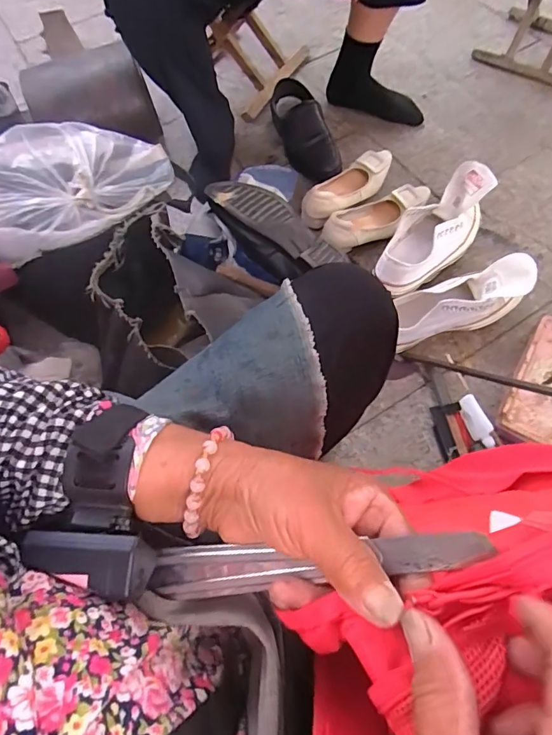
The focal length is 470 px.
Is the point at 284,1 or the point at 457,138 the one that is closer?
the point at 457,138

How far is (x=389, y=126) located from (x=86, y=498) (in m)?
1.028

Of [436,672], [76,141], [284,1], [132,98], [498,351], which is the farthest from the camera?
[284,1]

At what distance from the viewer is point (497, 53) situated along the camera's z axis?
1.035 meters

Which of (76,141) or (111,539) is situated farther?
(76,141)

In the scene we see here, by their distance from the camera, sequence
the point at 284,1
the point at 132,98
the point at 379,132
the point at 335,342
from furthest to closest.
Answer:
the point at 284,1 > the point at 379,132 > the point at 132,98 > the point at 335,342

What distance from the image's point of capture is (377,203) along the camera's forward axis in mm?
886

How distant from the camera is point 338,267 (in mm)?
403

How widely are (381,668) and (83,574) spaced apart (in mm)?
156

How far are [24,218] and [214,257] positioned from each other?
0.281 m

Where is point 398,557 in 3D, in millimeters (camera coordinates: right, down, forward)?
(60, 93, 234)

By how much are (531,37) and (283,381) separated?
120.2cm

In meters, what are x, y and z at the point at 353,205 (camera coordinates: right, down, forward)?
(0.152, -0.321, 0.891)

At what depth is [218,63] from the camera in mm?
1174

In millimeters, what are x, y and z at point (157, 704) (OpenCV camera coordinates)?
(-56, 160, 238)

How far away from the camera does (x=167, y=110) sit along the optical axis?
1090 mm

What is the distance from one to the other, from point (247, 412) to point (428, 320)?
1.592 feet

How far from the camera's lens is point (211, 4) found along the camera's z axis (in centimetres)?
73.5

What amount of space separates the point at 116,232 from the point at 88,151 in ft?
0.533

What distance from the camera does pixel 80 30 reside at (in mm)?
1323

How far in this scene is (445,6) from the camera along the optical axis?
1089mm

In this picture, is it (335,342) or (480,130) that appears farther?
(480,130)

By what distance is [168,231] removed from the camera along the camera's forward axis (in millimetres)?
662
